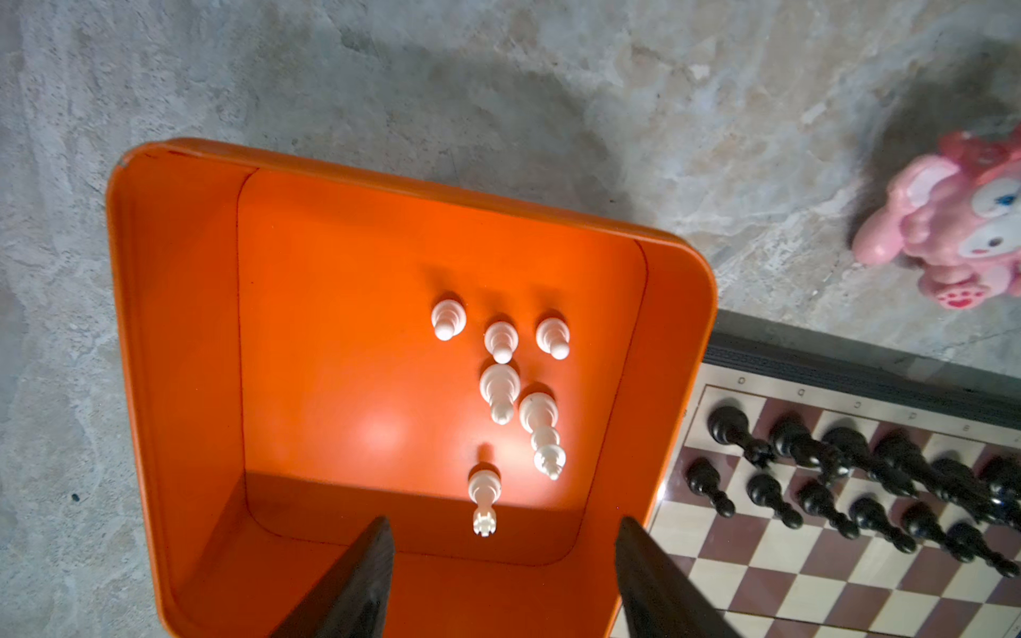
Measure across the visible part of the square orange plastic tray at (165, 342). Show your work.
Physical size ≈ 18.2 cm
Edges: (126, 388), (692, 388)
Apparent size = 692 - 126 = 566 px
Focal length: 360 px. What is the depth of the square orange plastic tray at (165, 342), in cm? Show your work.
Distance = focal length × physical size / apparent size = 360 × 18.2 / 566 = 11.6 cm
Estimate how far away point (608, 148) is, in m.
0.154
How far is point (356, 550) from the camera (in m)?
0.079
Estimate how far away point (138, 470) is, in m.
0.121
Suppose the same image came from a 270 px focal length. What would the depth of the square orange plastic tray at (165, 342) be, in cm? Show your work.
Distance = focal length × physical size / apparent size = 270 × 18.2 / 566 = 8.7 cm
